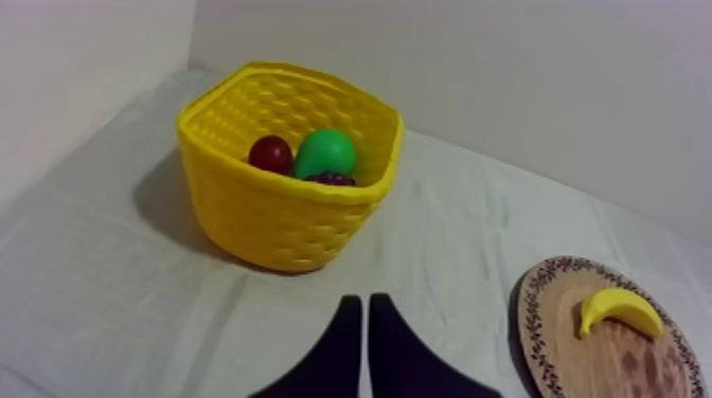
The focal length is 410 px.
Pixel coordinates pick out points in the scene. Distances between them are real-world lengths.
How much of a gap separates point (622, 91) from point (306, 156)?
535 millimetres

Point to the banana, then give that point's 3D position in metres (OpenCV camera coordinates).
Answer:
(620,310), at (0.306, 0.125, 0.390)

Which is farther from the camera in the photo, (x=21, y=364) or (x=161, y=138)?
(x=161, y=138)

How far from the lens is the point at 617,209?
25.49 inches

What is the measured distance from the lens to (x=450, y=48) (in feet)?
1.92

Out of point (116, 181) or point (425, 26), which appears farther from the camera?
point (425, 26)

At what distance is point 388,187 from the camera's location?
1.016 feet

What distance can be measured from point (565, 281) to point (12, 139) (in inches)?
24.78

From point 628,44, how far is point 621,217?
304 mm

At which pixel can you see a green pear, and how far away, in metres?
(324,152), 0.420 metres

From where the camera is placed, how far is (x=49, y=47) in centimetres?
31.9

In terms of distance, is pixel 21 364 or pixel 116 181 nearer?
pixel 21 364

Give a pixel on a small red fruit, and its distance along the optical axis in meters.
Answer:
(272,152), 0.413 meters

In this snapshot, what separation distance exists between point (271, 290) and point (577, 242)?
42.8cm

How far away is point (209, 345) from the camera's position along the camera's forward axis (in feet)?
0.91

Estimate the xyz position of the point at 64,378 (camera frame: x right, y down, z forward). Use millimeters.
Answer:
(-205, 124, 214)

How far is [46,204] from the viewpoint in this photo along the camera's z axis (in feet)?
1.09

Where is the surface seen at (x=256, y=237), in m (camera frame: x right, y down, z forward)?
(-0.077, 0.027, 0.312)

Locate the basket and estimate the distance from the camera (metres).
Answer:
(277, 212), 0.288 metres

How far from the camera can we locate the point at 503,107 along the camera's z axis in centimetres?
61.8

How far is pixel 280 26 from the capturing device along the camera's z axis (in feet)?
1.97
